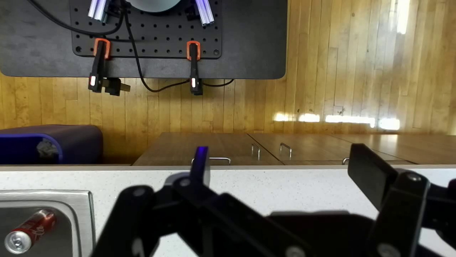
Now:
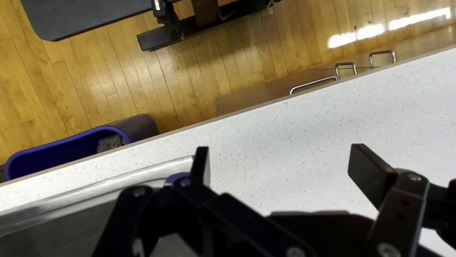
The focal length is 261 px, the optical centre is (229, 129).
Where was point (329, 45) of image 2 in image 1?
[273, 118]
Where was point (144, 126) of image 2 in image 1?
[89, 139]
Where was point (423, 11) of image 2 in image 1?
[354, 115]
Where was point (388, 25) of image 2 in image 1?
[324, 117]
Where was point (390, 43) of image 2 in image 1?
[322, 132]
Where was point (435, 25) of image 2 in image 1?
[360, 129]
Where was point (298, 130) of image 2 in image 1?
hidden
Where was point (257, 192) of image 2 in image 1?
hidden
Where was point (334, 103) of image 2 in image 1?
hidden
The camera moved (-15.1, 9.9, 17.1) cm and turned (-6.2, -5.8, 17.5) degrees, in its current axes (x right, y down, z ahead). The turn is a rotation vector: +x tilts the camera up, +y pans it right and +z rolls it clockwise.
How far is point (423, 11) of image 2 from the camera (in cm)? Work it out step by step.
Same point in image 1: (354, 115)
Lens distortion: small
Corrected for the turn = (354, 115) rotated by (6.2, 5.8, -17.5) degrees = (375, 41)
Disparity in x = 375 - 423 = -48 px
Pixels from centre = 375 - 229 = 146 px
Depth = (focal length × move right - pixels from centre × move ahead) / disparity = (261 × (-15.1) - 146 × 17.1) / (-48) = (-3941.1 - 2496.6) / (-48) = -6437.7 / (-48) = 134.1 cm
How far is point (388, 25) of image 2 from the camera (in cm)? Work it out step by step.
Same point in image 1: (324, 117)
Lens distortion: small
Corrected for the turn = (324, 117) rotated by (6.2, 5.8, -17.5) degrees = (344, 54)
Disparity in x = 344 - 388 = -44 px
Pixels from centre = 344 - 229 = 115 px
Depth = (focal length × move right - pixels from centre × move ahead) / disparity = (261 × (-15.1) - 115 × 17.1) / (-44) = (-3941.1 - 1966.5) / (-44) = -5907.6 / (-44) = 134.3 cm
